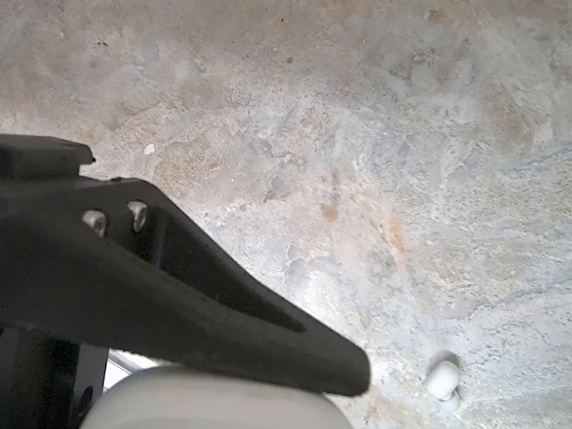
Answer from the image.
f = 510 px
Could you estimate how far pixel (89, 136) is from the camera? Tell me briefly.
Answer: About 0.376 m.
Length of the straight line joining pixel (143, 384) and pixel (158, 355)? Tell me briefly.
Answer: Somewhere around 0.006 m.
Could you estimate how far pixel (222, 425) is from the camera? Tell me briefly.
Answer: 0.087 m.
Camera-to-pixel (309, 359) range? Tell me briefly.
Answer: 0.100 m.
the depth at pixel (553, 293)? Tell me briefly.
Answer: The camera is 0.309 m from pixel (553, 293).
